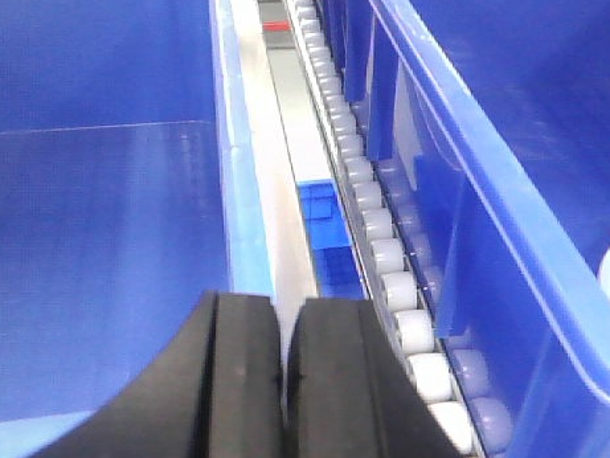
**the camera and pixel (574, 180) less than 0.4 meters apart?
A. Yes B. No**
B

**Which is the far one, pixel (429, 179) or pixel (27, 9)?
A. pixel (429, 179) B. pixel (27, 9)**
B

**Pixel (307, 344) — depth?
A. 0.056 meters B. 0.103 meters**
B

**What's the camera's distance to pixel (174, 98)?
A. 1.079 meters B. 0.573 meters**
B

